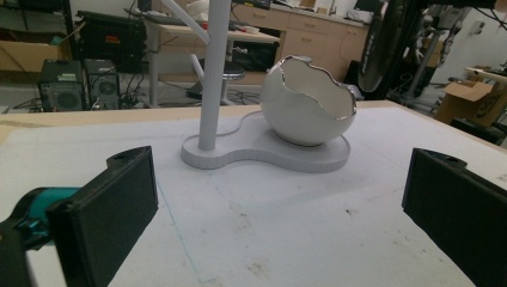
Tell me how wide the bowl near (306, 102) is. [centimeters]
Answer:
Approx. 12.3 cm
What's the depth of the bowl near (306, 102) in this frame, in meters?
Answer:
Approx. 0.308 m
